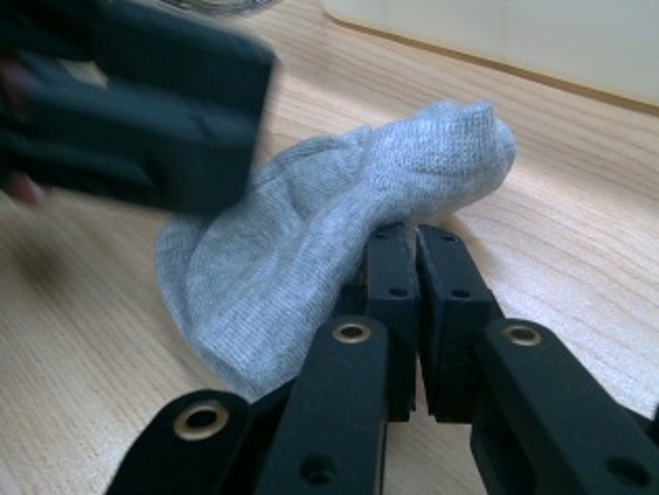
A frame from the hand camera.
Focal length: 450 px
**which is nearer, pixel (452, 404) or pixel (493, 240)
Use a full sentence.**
Out of pixel (452, 404) and pixel (493, 240), closest to the camera is pixel (452, 404).

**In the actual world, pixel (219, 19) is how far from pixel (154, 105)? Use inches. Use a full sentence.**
The 3D distance between pixel (219, 19) and pixel (154, 105) comes to 7.6 inches.

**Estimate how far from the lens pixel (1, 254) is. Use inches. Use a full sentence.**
Pixel (1, 254) lies at roughly 7.0 inches from the camera.

